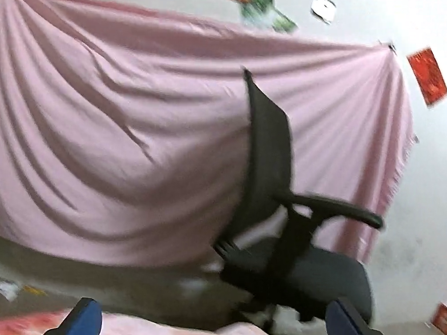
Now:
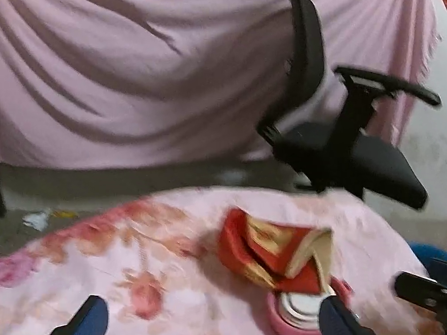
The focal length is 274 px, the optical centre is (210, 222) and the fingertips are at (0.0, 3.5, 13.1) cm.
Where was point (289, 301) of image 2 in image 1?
out of view
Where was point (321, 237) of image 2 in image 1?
out of view
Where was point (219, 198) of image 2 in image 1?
[112, 325]
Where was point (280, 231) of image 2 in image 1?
out of view
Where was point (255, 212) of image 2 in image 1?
out of view
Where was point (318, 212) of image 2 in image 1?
out of view
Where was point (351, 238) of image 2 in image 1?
out of view
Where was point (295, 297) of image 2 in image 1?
out of view
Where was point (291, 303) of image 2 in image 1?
out of view
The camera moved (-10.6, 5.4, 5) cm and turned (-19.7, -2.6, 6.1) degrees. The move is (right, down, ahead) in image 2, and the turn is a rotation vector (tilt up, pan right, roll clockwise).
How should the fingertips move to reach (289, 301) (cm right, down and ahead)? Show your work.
Match in image 1: out of view, so can't triangulate
Depth by eye ≈ 17.4 cm
Right of the camera ≈ 5.3 cm
Down from the camera ≈ 5.3 cm
Offset = (right, down, depth) - fingertips = (5.3, 5.3, 17.4) - (0.0, 3.5, 13.1) = (5.3, 1.8, 4.3) cm
Between the fingers? no
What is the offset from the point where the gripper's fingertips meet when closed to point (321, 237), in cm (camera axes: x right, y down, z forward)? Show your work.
Match in image 1: out of view, so can't triangulate
Depth by eye ≈ 19.6 cm
Right of the camera ≈ 8.4 cm
Down from the camera ≈ 1.1 cm
Offset = (right, down, depth) - fingertips = (8.4, 1.1, 19.6) - (0.0, 3.5, 13.1) = (8.4, -2.4, 6.5) cm
Between the fingers? no
